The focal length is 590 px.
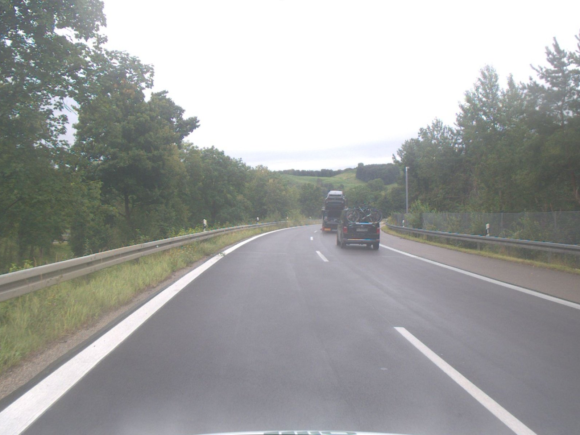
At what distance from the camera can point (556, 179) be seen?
30.8 m

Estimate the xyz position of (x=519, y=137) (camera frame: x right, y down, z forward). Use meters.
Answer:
(12.69, -4.20, 32.63)

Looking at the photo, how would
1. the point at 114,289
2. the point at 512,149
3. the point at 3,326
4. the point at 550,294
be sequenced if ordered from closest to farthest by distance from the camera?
the point at 3,326 < the point at 114,289 < the point at 550,294 < the point at 512,149

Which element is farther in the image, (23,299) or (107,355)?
(23,299)

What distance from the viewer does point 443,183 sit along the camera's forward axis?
191 feet

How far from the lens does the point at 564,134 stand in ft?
89.4

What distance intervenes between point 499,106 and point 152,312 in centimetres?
3152

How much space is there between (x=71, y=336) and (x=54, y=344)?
509 mm

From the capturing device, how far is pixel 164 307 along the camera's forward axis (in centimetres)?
968

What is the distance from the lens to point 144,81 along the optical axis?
1668 cm

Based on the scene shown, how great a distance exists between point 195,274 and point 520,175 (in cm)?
2186

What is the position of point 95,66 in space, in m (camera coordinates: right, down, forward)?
(-5.44, -4.03, 16.28)

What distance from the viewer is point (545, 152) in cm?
3292

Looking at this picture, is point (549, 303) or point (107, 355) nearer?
point (107, 355)

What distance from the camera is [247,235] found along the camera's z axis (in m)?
39.6

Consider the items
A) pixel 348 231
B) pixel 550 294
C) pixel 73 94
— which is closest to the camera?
pixel 550 294

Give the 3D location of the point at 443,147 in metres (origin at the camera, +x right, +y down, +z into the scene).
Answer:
(14.34, -6.25, 54.96)

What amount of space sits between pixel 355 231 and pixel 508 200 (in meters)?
12.8

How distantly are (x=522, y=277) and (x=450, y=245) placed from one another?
17468 mm

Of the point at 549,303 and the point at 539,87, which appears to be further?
the point at 539,87

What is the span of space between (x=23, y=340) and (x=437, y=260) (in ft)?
60.3

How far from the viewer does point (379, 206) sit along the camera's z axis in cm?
2712

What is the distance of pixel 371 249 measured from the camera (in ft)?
92.6
